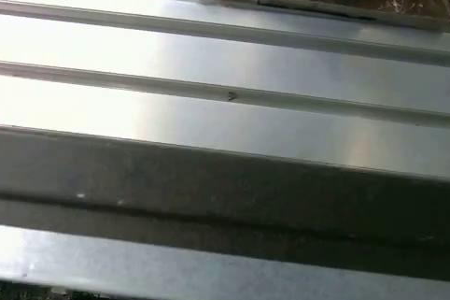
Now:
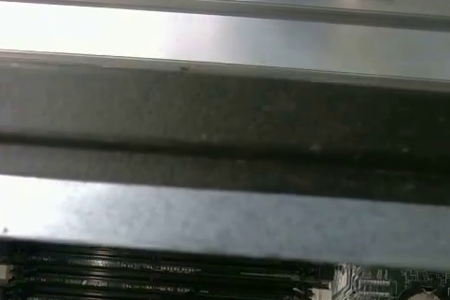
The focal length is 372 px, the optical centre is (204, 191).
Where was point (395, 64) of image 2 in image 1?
[438, 100]
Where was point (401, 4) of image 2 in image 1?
[446, 42]
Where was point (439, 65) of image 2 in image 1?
out of view
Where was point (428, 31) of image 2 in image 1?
out of view
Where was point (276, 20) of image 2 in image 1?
[325, 52]
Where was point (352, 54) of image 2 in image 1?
[397, 89]
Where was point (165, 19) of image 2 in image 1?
[218, 46]
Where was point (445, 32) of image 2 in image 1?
out of view
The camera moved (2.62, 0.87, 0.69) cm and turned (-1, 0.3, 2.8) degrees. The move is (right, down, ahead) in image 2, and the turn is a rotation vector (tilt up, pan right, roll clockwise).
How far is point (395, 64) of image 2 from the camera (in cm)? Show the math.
Match in image 1: (438, 100)
Lens distortion: small
With the camera's turn undone = (438, 100) rotated by (1, -0.3, -2.8) degrees = (431, 82)
Disparity in x = 431 - 395 = 36 px
Pixels from centre = 431 - 204 = 227 px
Depth = (focal length * move right - pixels from centre * move ahead) / disparity = (372 * 2.62 - 227 * 0.69) / 36 = (974.64 - 156.63) / 36 = 818.01 / 36 = 22.7 cm
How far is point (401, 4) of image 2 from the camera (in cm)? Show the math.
Match in image 1: (446, 42)
Lens distortion: small
With the camera's turn undone = (446, 42) rotated by (1, -0.3, -2.8) degrees = (437, 23)
Disparity in x = 437 - 401 = 36 px
Pixels from centre = 437 - 204 = 233 px
Depth = (focal length * move right - pixels from centre * move ahead) / disparity = (372 * 2.62 - 233 * 0.69) / 36 = (974.64 - 160.77) / 36 = 813.87 / 36 = 22.6 cm
